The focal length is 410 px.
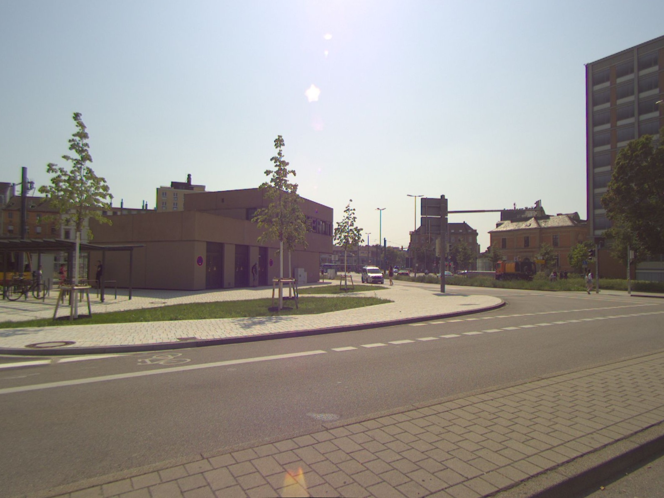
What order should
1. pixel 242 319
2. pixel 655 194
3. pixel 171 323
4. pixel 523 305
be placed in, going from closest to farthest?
pixel 171 323 < pixel 242 319 < pixel 523 305 < pixel 655 194

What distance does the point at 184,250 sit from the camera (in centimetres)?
2366

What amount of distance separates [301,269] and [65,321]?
25794 mm

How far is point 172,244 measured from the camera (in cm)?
2401

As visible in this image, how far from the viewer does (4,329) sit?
8720mm

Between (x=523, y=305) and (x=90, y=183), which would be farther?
(x=523, y=305)

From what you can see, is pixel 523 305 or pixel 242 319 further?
pixel 523 305

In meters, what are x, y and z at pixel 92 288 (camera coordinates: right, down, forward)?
(-13.34, 2.13, 22.14)

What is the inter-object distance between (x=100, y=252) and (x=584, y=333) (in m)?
27.1

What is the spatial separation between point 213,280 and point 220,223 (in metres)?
3.56

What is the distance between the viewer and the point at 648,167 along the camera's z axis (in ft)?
149

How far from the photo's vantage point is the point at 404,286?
27.7m

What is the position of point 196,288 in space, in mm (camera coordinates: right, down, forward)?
(-7705, 2147, 22824)

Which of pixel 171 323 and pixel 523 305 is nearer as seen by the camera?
pixel 171 323

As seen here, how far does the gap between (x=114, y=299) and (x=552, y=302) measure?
18.4 metres

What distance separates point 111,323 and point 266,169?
7.11 meters

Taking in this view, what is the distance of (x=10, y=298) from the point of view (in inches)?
644

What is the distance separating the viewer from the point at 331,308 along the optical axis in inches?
535

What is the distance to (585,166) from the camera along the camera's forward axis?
77.0 metres

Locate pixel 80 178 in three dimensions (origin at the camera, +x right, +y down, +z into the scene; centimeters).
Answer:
(-727, -195, 1149)

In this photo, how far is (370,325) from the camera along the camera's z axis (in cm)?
994

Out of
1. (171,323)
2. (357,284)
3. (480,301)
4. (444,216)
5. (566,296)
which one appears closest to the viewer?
(171,323)

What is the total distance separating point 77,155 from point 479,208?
24126 millimetres
